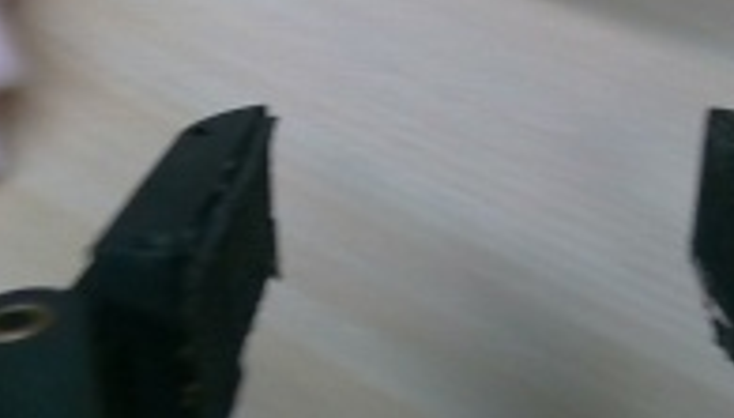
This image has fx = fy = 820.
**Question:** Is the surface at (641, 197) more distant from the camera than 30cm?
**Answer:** No.

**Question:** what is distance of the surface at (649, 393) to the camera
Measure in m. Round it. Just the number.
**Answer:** 0.13

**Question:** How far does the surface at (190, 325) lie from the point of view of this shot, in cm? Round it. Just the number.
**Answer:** 7

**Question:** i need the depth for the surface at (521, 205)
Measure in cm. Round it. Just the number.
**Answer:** 15

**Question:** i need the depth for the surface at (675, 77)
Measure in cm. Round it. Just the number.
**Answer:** 15

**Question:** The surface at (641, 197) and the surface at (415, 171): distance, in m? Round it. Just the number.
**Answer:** 0.04

